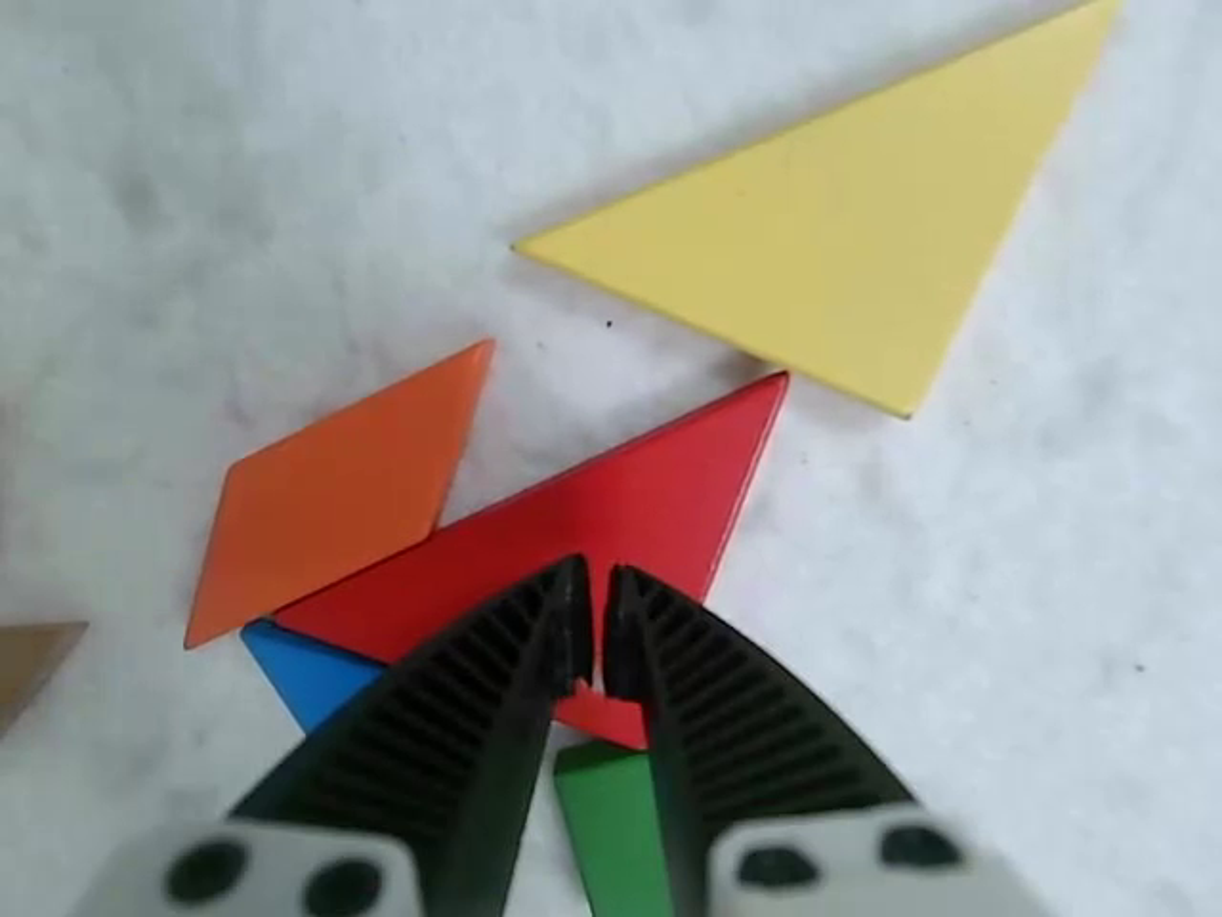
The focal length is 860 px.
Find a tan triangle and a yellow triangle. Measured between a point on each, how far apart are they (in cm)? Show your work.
Tan triangle: pixel (31, 648), depth: about 15.4 cm
Yellow triangle: pixel (829, 247), depth: about 13.6 cm
Offset in the image plane: about 15.4 cm
Depth offset = 15.4 - 13.6 = 1.8 cm
Total distance = sqrt(offset in the image plane^2 + depth offset^2) = sqrt(15.4^2 + 1.8^2) = 15.5 cm
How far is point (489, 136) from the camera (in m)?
0.14
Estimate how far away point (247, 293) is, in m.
0.14
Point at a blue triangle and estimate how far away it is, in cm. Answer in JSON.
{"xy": [316, 677], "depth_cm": 15.1}
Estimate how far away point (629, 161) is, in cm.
13.8
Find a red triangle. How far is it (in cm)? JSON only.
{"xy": [652, 505], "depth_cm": 14.3}
